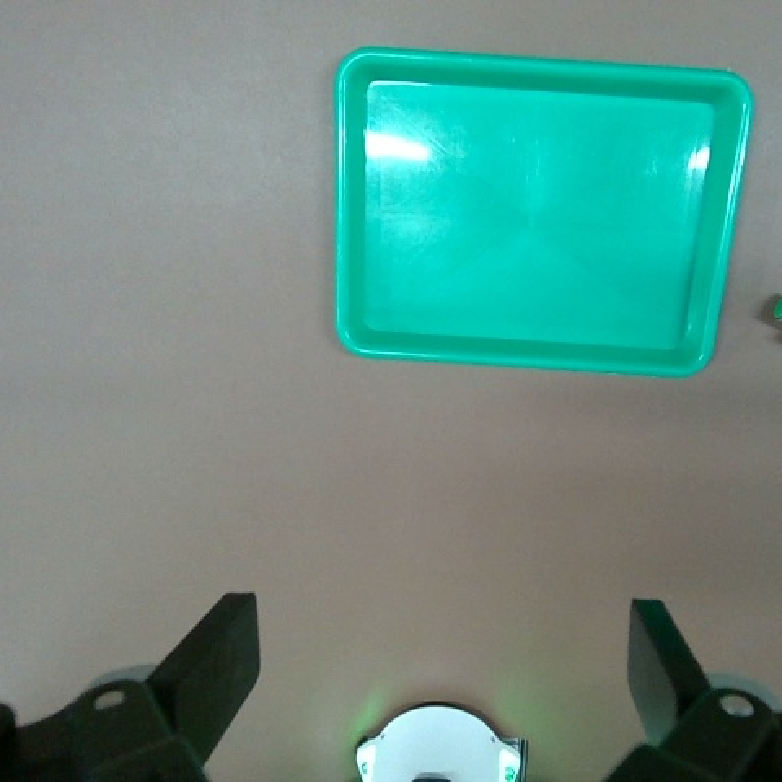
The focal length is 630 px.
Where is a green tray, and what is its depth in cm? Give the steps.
Location: (538, 207)
Edges: (338, 200), (731, 225)
Span in pixels = √((731 - 338)² + (225 - 200)²) = 394 px
Physical span ≈ 33.2 cm
Distance = focal length · physical span / span in pixels = 630 · 33.2 / 394 = 53.1 cm
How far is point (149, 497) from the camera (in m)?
0.638
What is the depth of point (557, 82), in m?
0.512
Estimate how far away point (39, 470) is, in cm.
62.9
